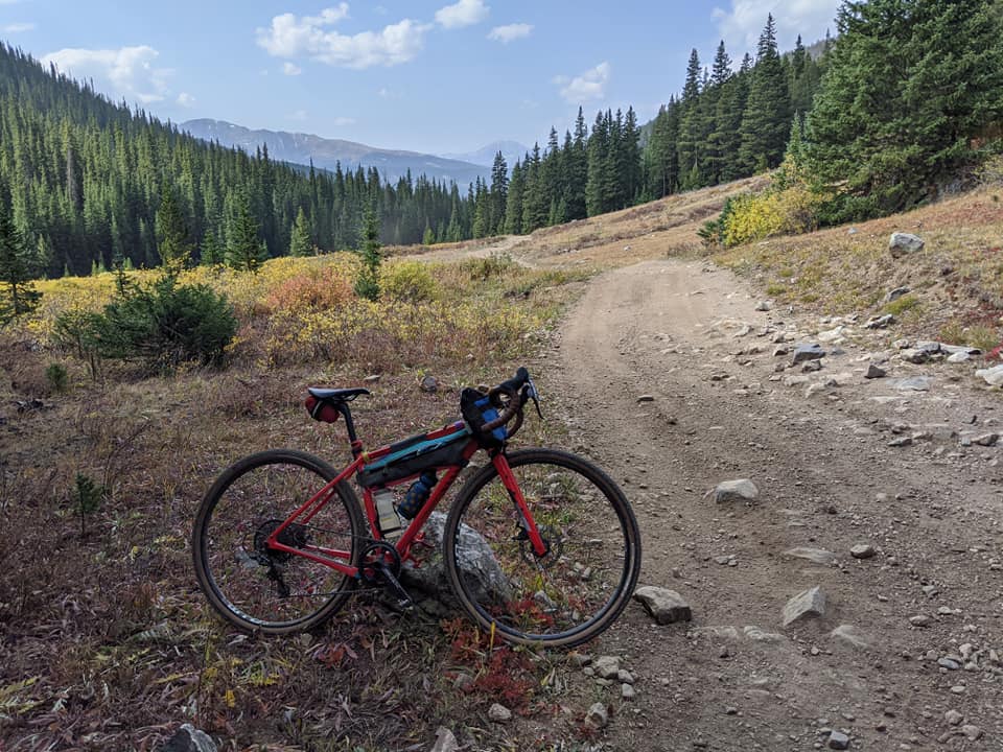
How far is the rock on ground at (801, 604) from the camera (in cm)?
384.8
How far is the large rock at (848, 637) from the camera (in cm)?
362.7
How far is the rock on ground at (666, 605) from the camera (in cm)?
392.4
